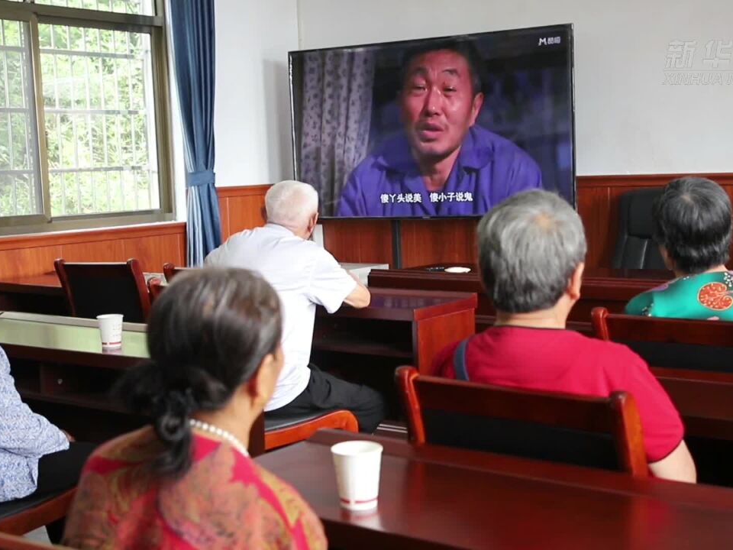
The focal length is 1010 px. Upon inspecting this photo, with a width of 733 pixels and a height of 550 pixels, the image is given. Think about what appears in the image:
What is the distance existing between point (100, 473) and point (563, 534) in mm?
543

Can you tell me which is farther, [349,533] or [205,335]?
[349,533]

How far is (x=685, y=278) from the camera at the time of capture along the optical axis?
2.48 meters

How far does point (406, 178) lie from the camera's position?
21.4ft

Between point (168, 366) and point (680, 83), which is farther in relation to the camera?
point (680, 83)

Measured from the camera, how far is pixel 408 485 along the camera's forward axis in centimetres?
141

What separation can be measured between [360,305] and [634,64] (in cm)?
352

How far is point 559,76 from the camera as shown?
589cm

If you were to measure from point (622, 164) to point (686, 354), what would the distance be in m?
4.16

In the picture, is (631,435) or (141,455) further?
(631,435)

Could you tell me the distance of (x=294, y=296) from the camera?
9.91ft

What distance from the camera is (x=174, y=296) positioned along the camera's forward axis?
3.57ft

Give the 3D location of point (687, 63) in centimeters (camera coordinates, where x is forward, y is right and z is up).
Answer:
(584, 184, 122)

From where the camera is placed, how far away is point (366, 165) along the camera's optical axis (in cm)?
668

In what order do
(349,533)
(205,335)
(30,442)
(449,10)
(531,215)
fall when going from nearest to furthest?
(205,335) → (349,533) → (531,215) → (30,442) → (449,10)

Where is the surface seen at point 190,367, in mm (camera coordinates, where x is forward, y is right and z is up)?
(1076, -188, -98)

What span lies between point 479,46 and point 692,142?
1.38 metres

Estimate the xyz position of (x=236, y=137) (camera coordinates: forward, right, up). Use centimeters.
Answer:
(692, -89, 95)

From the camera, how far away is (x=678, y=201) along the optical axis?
2541 mm

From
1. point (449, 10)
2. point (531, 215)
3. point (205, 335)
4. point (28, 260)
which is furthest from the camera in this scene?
point (449, 10)

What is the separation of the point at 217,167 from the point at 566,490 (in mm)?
5664

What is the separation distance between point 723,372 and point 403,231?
489 cm

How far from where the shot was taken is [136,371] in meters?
1.08
